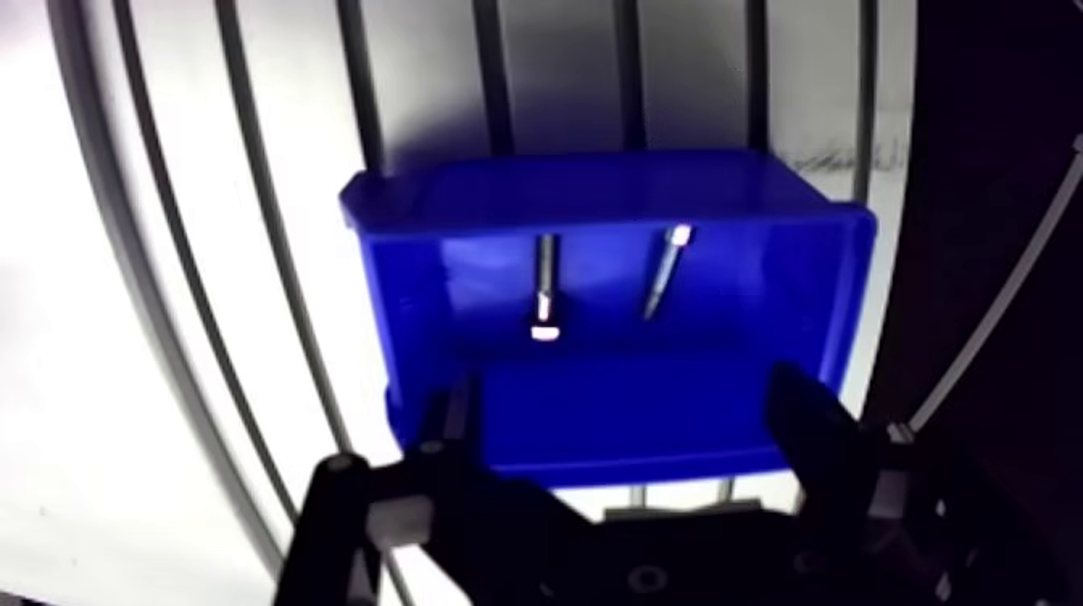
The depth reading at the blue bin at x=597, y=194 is 0.19 metres.
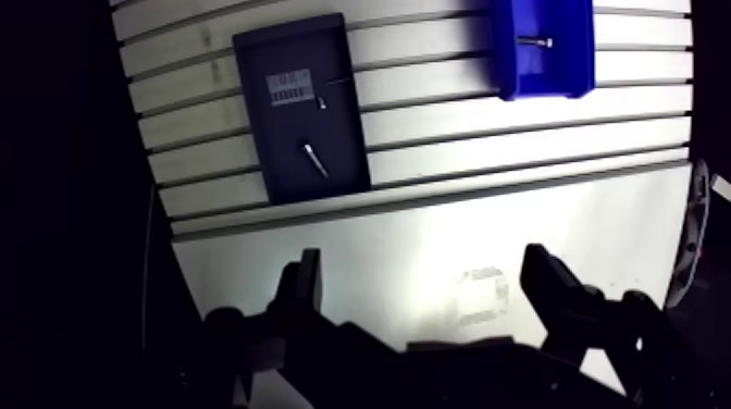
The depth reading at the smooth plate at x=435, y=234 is 0.54 metres.
